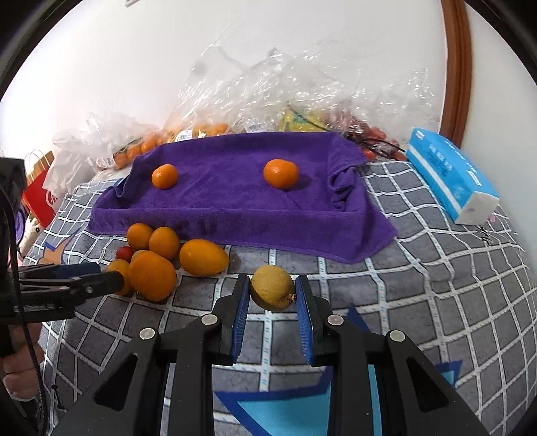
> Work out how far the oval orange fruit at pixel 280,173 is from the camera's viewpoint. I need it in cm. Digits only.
23.0
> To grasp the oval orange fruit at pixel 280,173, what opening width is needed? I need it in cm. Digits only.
4.2
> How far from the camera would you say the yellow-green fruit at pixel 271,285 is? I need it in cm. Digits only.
10.9
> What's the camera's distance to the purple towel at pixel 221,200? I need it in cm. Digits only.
24.4
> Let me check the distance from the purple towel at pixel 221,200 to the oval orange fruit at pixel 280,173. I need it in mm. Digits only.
79
